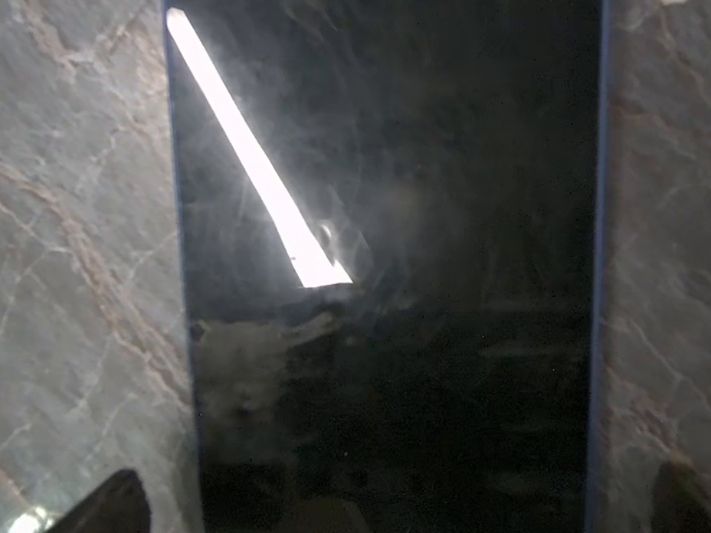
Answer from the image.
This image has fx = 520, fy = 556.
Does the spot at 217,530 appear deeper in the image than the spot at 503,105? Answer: yes
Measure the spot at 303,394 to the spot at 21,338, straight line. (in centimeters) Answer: 6.1
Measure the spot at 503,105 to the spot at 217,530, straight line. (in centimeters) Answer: 9.0
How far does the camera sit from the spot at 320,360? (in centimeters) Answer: 9.6
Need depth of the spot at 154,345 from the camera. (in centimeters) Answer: 10.9
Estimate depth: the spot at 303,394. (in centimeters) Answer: 9.8
